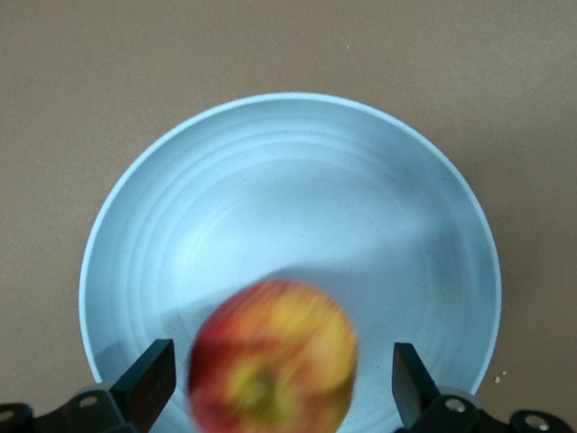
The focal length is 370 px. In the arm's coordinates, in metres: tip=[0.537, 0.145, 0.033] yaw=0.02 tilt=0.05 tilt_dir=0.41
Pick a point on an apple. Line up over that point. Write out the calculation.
Apple: at (274, 354)
Spot straight below the gripper: (285, 364)
Offset right in the image: about -0.003 m
Offset up in the image: about 0.014 m
Image right, in the arm's axes = (cos(yaw), sin(yaw)) = (cos(0.02), sin(0.02)) = (1.000, 0.020)
Image up, in the arm's axes = (-sin(yaw), cos(yaw)) = (-0.020, 1.000)
Move = offset right * image right + offset up * image up = -0.003 * (1.000, 0.020) + 0.014 * (-0.020, 1.000) = (-0.003, 0.014) m
Target = tip + move = (0.537, 0.145) + (-0.003, 0.014) = (0.534, 0.159) m
Length of the move = sqrt((-0.003)^2 + 0.014^2) = 0.014 m
Lined up before the move (within 0.02 m)? 0.014 < 0.02, so yes
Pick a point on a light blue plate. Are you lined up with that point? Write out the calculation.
Light blue plate: at (308, 187)
Spot straight below the gripper: (285, 364)
Offset right in the image: about 0.014 m
Offset up in the image: about 0.079 m
Image right, in the arm's axes = (cos(yaw), sin(yaw)) = (cos(0.02), sin(0.02)) = (1.000, 0.020)
Image up, in the arm's axes = (-sin(yaw), cos(yaw)) = (-0.020, 1.000)
Move = offset right * image right + offset up * image up = 0.014 * (1.000, 0.020) + 0.079 * (-0.020, 1.000) = (0.012, 0.079) m
Target = tip + move = (0.537, 0.145) + (0.012, 0.079) = (0.549, 0.224) m
Length of the move = sqrt(0.012^2 + 0.079^2) = 0.080 m
Lined up (within 0.02 m)? 0.080 >= 0.02, so no
